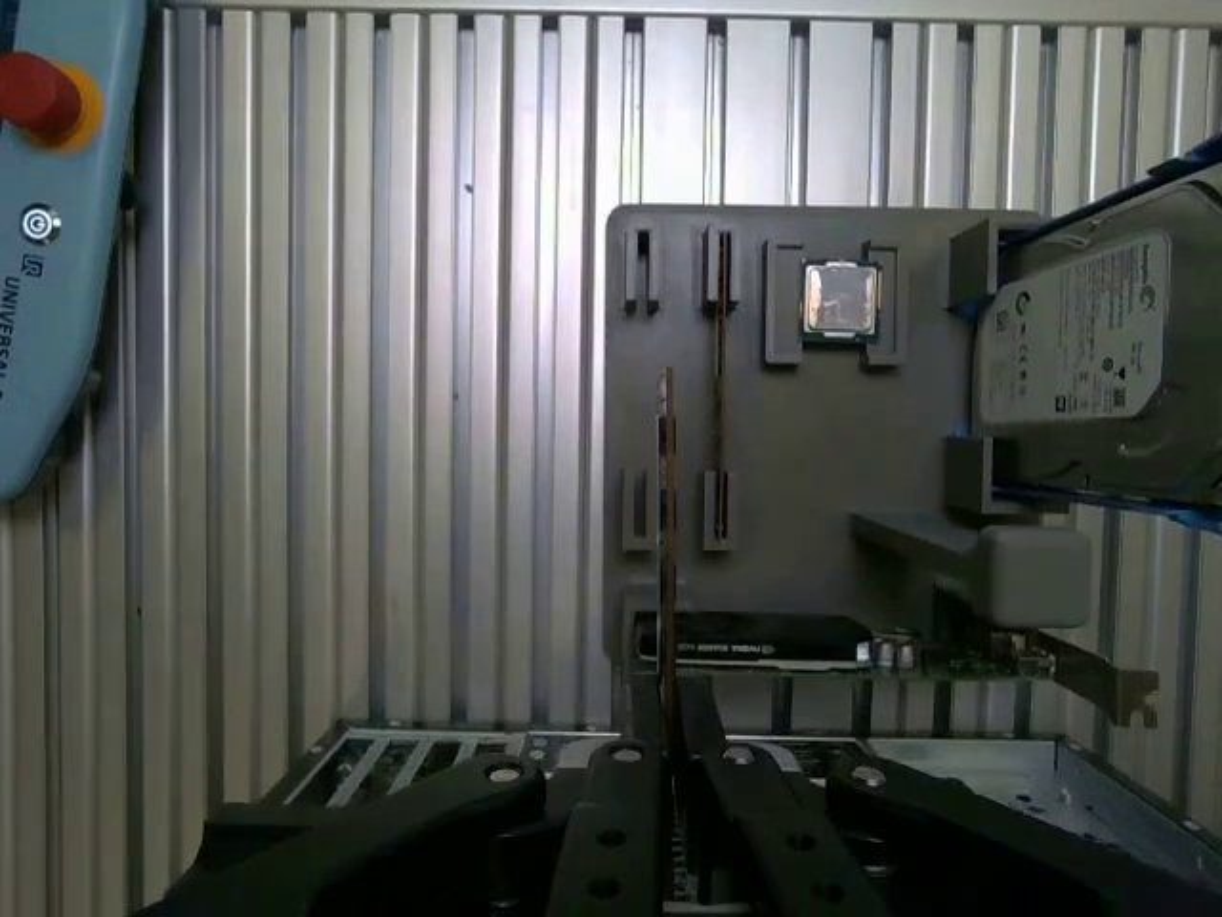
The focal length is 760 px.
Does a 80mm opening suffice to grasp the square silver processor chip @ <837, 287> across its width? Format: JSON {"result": true}
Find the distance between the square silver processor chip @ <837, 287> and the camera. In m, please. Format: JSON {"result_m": 0.337}
